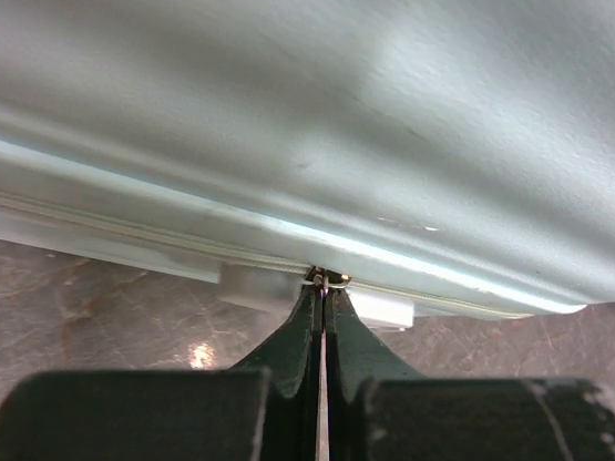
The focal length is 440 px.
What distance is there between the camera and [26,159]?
0.321ft

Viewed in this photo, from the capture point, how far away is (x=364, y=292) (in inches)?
6.08

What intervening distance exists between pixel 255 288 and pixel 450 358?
0.766 feet

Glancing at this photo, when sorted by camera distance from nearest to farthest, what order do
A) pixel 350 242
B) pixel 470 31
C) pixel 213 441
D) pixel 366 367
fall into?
pixel 213 441 → pixel 470 31 → pixel 366 367 → pixel 350 242

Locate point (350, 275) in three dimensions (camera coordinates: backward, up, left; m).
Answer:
(-0.143, -0.015, -0.014)

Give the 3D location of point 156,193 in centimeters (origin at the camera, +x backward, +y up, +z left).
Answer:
(-10.6, 0.9, 3.6)

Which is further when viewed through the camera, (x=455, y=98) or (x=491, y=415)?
(x=455, y=98)

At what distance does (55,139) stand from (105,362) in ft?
0.49

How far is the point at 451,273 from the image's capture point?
134 millimetres

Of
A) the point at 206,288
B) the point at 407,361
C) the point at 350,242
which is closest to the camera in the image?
the point at 350,242

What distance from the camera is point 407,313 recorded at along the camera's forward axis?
16.4cm

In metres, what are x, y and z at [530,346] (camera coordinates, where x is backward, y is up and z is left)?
(-0.388, -0.108, -0.207)

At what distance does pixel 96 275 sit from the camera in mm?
216

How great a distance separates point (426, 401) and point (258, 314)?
0.23 metres

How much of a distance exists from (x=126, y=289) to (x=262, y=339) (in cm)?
7.9

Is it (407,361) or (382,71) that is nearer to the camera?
(382,71)

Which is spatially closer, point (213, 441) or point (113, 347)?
point (213, 441)

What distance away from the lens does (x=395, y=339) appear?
1.001 feet

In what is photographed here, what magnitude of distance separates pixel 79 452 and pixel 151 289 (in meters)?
0.21

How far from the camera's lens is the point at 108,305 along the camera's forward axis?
21.6 cm

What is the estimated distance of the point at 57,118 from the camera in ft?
0.28

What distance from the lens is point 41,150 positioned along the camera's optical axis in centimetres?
9.6
